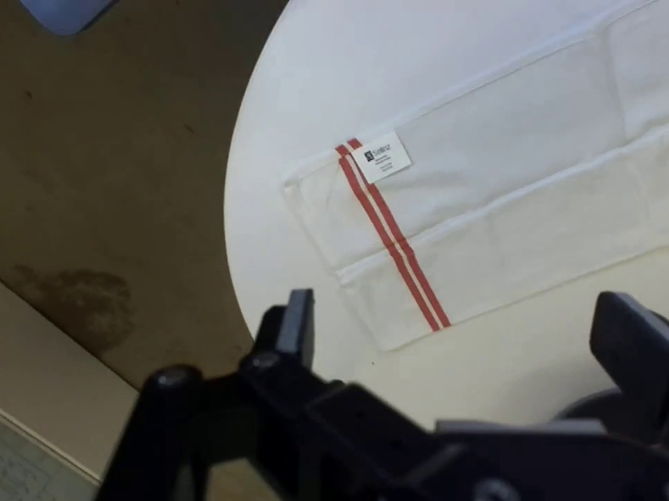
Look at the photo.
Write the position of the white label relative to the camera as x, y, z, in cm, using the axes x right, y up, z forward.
(2.6, 10.0, 54.2)

